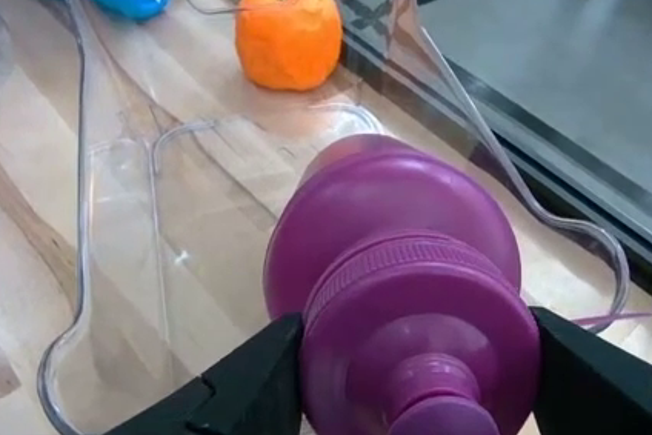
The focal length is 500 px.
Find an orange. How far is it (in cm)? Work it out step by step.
Location: (289, 31)
Endpoints: (236, 35), (340, 35)
Size in the image = 340 − 236 = 104 px
True size ≈ 6.9 cm
Distance = focal length × true size / size in the image = 500 × 6.9 / 104 = 33.2 cm
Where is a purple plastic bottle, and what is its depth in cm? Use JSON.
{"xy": [391, 263], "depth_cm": 9.1}
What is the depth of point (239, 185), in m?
0.30
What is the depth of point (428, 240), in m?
0.10
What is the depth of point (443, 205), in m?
0.13
